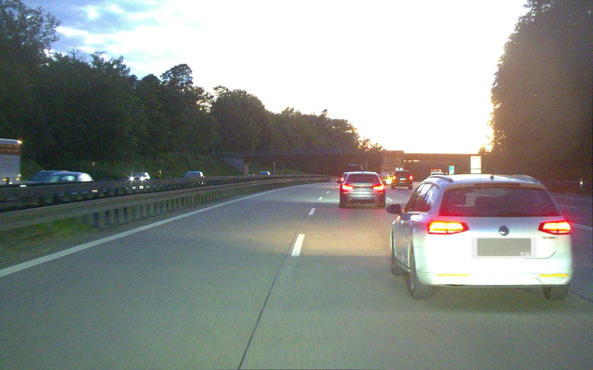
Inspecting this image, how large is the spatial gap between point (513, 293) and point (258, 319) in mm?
2480

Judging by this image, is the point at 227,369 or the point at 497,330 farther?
the point at 497,330

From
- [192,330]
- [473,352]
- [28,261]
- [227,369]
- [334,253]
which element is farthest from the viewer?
[334,253]

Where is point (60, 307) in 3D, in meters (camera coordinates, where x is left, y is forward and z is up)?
(2.52, 11.39, -1.35)

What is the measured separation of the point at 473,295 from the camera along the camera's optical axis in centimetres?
998

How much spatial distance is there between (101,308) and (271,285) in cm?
283

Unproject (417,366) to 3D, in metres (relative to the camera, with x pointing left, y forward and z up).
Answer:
(-0.94, 8.12, -1.42)

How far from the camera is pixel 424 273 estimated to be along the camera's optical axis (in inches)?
467

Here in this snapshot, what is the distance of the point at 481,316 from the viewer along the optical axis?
418 inches

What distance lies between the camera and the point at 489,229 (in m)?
9.97

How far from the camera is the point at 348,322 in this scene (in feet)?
34.1

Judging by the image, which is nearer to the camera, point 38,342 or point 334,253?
point 38,342

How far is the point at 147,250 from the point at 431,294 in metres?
8.92

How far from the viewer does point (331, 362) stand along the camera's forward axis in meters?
8.21

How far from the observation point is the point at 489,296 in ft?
32.5

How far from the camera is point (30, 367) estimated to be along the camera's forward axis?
8.00 metres

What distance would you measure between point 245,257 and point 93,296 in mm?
5498

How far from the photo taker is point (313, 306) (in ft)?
37.7

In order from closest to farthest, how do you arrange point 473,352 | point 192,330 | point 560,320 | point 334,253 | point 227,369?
point 227,369
point 473,352
point 192,330
point 560,320
point 334,253

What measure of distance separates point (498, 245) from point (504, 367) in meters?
2.08

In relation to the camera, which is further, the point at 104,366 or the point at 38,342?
the point at 38,342

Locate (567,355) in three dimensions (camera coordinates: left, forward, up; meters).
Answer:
(-2.23, 8.63, -1.42)

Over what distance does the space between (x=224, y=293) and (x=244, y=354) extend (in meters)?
4.06
